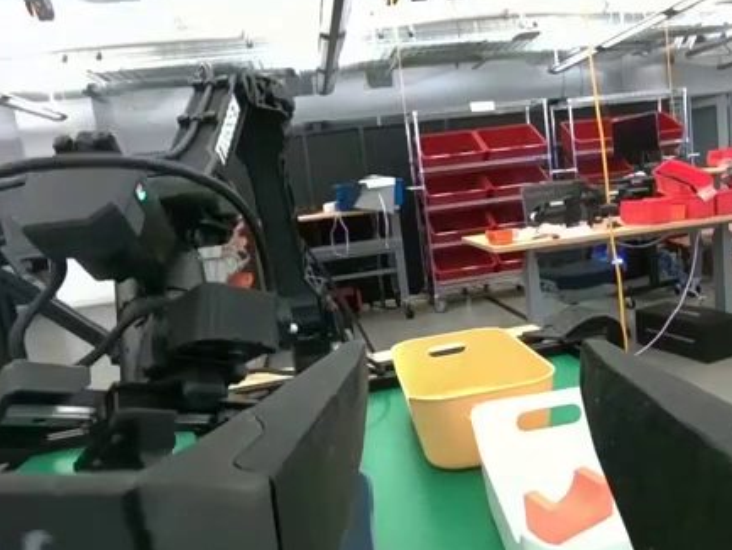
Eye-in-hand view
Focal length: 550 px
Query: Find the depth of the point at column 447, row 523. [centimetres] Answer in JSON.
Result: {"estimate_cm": 43.6}
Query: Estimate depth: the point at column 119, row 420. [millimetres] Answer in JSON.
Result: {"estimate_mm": 279}
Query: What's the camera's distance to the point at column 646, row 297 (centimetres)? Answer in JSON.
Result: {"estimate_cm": 346.2}
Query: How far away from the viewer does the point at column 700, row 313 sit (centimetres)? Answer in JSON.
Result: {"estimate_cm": 271.8}
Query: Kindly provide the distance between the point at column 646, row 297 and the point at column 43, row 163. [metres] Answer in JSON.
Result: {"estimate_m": 3.747}
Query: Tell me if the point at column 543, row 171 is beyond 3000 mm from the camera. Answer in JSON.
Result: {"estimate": true}
